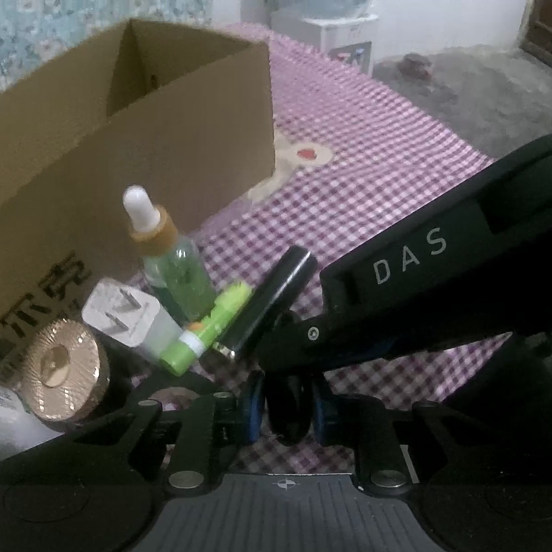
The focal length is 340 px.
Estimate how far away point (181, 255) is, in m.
0.161
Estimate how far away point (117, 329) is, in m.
0.156
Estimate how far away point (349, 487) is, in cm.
6.0
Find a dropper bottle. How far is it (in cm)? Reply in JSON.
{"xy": [176, 274], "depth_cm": 16.5}
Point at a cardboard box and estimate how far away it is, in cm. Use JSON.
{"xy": [166, 107], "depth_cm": 15.1}
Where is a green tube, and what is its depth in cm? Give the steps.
Location: (204, 332)
Opposite edges: (167, 368), (248, 285)
Apparent size = √((248 − 167)² + (368 − 285)²) = 116 px
True size ≈ 6.6 cm
Depth = focal length × true size / apparent size = 340 × 6.6 / 116 = 19.3 cm
